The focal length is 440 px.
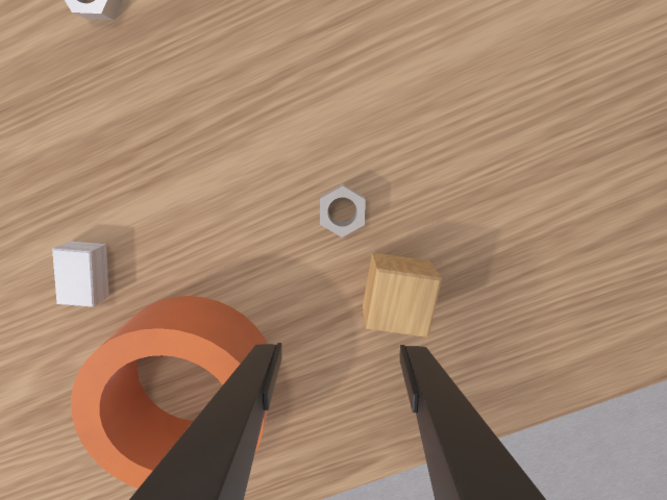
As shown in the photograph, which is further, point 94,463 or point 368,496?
point 368,496

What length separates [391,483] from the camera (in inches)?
54.70

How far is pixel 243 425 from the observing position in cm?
6.7

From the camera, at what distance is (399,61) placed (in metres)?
0.241

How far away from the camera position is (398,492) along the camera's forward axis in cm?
139.8

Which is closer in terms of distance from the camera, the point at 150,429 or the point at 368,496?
the point at 150,429

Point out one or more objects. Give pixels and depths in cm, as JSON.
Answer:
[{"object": "nut", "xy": [347, 224], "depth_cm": 25.4}, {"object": "block", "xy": [400, 295], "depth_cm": 23.8}]

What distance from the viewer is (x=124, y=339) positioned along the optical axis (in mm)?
232

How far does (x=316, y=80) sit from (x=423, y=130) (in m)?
0.067

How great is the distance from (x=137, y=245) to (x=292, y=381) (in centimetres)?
13.2

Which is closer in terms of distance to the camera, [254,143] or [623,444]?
[254,143]

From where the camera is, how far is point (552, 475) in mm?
1379

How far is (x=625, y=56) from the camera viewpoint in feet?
0.788

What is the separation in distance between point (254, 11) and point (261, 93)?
0.041 metres

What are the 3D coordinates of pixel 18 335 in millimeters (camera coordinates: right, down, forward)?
(-205, 56, 285)

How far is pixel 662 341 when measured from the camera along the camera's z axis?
0.932ft

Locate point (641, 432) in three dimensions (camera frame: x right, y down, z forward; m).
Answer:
(0.943, 0.560, 1.338)

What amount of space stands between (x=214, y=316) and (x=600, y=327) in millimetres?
244
